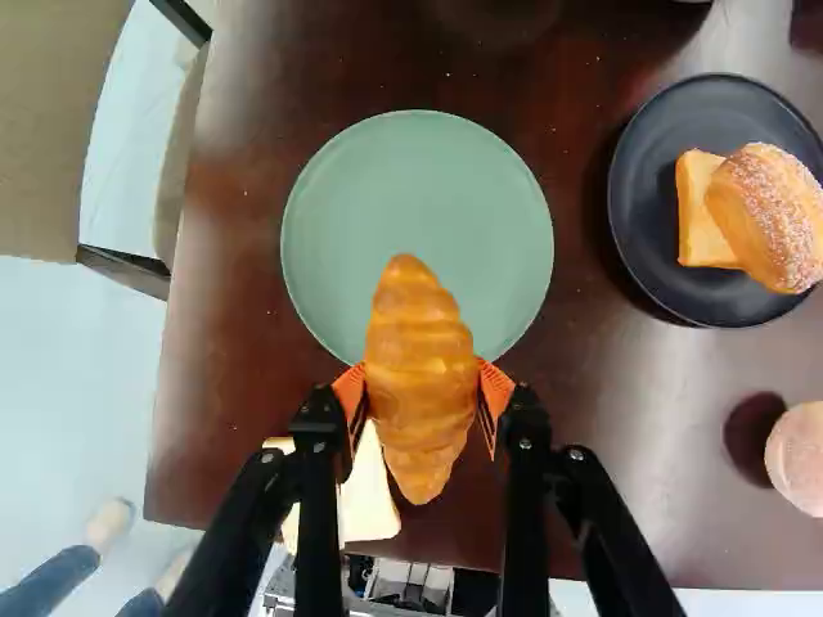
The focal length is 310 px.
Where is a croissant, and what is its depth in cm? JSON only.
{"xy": [418, 360], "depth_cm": 14.8}
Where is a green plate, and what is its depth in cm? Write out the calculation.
Position in the image: (421, 183)
Edges: (282, 238), (552, 233)
Apparent span = √((552 - 282)² + (238 - 233)²) = 270 px
Real span ≈ 25.2 cm
Depth = focal length × real span / apparent span = 310 × 25.2 / 270 = 28.9 cm
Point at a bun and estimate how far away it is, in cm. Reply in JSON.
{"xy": [764, 198], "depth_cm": 23.5}
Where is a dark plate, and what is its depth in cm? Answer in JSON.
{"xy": [715, 115], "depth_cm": 29.3}
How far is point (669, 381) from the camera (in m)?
0.309
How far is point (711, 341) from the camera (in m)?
0.309
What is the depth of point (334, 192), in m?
0.286
